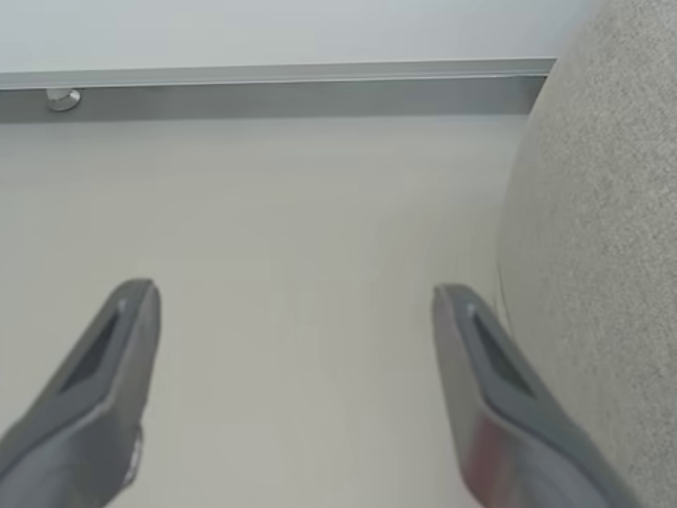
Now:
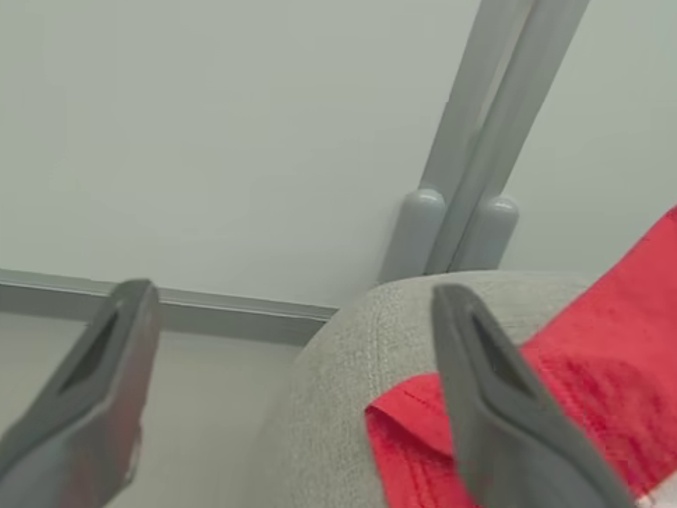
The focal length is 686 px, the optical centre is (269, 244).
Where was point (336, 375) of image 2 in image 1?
[642, 22]
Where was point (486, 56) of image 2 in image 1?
out of view
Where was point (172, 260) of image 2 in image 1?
[370, 27]
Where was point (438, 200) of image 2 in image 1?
out of view
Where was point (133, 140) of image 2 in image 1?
out of view
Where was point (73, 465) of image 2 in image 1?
on the gripper
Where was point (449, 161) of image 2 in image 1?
out of view
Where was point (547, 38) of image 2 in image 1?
out of view
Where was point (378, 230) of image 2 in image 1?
out of view
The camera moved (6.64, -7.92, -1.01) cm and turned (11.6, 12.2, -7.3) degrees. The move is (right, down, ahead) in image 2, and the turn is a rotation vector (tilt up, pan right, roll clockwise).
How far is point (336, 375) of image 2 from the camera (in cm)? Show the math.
Match in image 1: (642, 22)
Lens distortion: small
With the camera's turn undone = (642, 22) rotated by (-11.6, -12.2, 7.3) degrees = (474, 214)
Shift in y = 214 - 375 = -161 px
Pixels from centre = 214 - 244 = -30 px
Depth = (focal length * move down - pixels from centre * move ahead) / shift = (686 * (-7.92) - (-30) * (-1.01)) / (-161) = (-5433.12 - 30.3) / (-161) = -5463.42 / (-161) = 33.9 cm
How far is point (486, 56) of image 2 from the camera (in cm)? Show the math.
Match in image 1: out of view, so can't triangulate
Depth ≈ 55.0 cm
